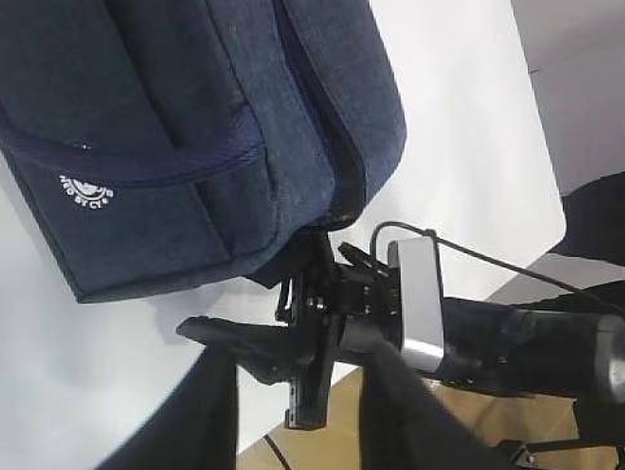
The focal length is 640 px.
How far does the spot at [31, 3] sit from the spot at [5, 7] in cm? 1.7 centimeters
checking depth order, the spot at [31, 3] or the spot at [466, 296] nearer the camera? the spot at [31, 3]
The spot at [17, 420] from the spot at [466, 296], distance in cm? 51.6 centimeters
